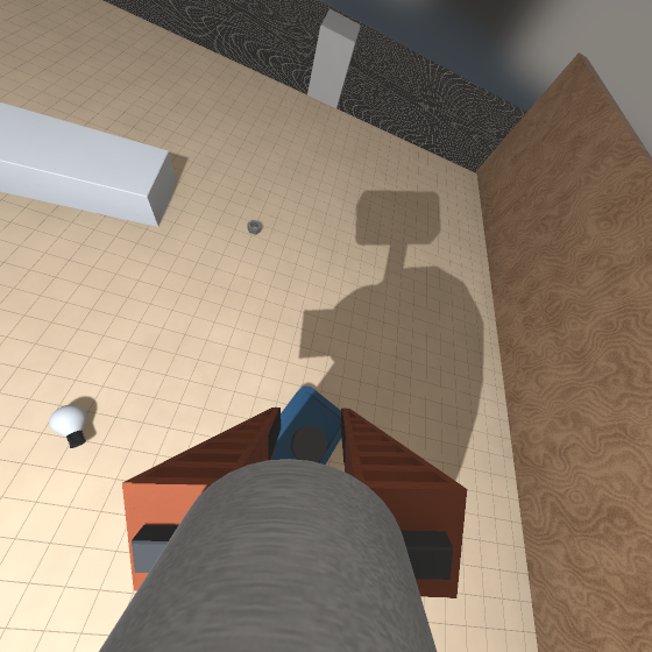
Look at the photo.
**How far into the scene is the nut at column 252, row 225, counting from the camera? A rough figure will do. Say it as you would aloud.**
Forty-two centimetres.

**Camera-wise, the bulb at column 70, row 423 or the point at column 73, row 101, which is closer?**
The bulb at column 70, row 423.

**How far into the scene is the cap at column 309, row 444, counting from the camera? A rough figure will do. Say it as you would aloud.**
Thirty centimetres.

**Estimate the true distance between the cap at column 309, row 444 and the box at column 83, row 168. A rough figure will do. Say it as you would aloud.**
Forty-three centimetres.

